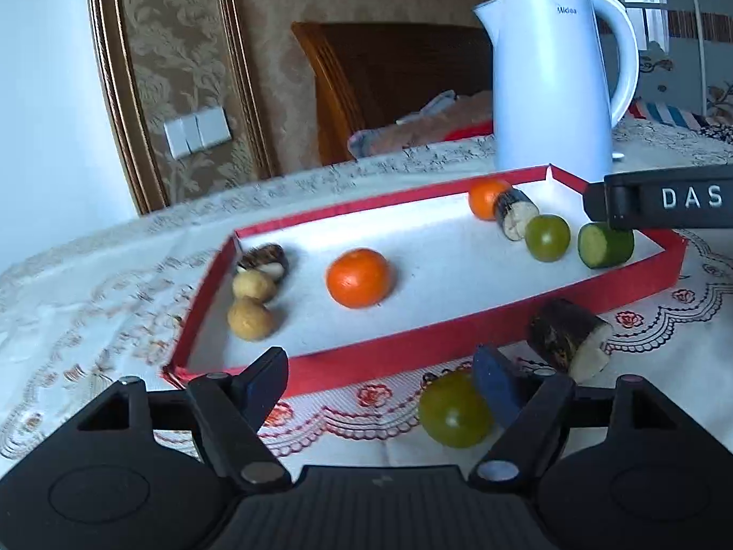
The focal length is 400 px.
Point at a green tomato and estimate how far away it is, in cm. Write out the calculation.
Pixel: (547, 238)
Edge pixels: (548, 214), (548, 262)
Size in the image = 262 - 214 = 48 px
Physical size ~ 3.4 cm
Distance = focal length * physical size / size in the image = 400 * 3.4 / 48 = 28.3 cm
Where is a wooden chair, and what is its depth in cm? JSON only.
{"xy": [385, 72], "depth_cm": 135.6}
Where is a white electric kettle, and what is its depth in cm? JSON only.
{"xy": [556, 78], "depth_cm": 36.9}
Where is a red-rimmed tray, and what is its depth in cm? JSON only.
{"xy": [438, 340], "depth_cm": 19.8}
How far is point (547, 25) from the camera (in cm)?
34.5
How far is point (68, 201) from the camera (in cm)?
72.5
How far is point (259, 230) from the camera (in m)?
0.350
